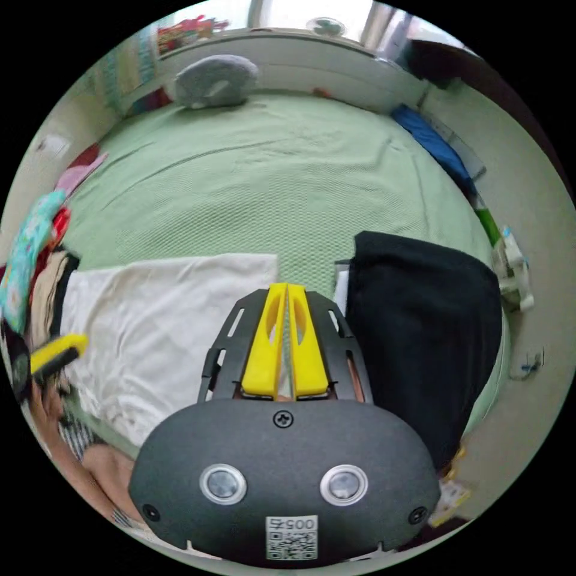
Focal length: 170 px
Need the closer of the surface at (282,232) and the surface at (435,337) to the camera.
the surface at (435,337)
Please determine how far apart the surface at (354,302) and the surface at (435,337) are. Answer in metres.
0.093 m
Work out how far the surface at (261,176) is from the camera's viewpoint. Answer in metres.
0.279 m
Say which is more distant from the camera: the surface at (354,302) or the surface at (270,170).
the surface at (270,170)
Which is closest to the camera between the surface at (346,235) and the surface at (374,316)?
the surface at (374,316)
distance from the surface at (374,316) to the surface at (282,232) (metres)?
0.182 m
